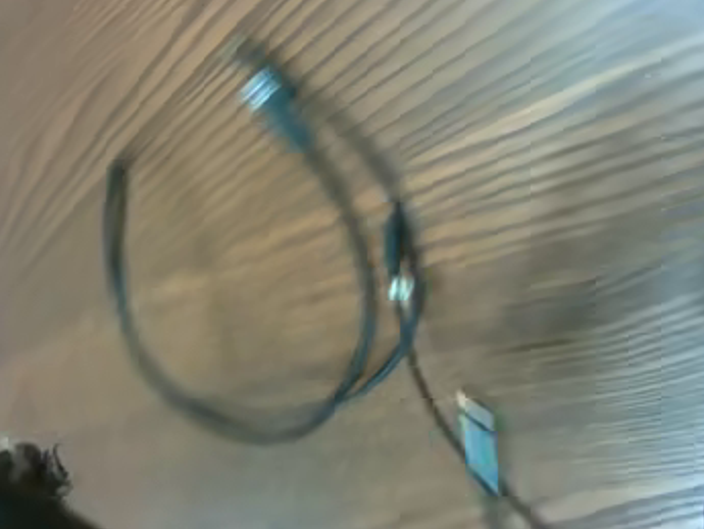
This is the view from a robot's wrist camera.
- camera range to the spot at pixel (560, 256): 10in
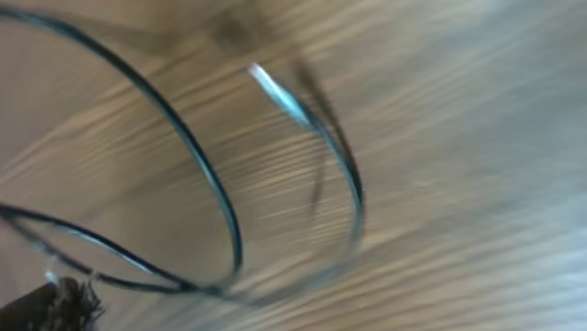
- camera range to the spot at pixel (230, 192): 15in
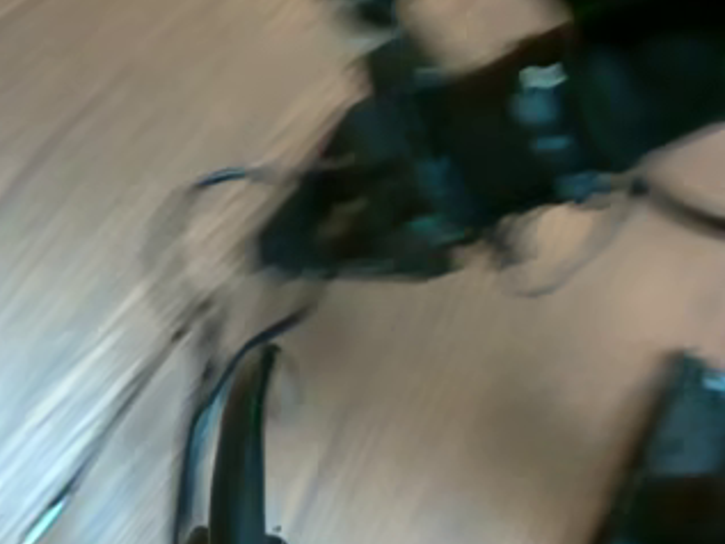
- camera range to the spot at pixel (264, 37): 24in
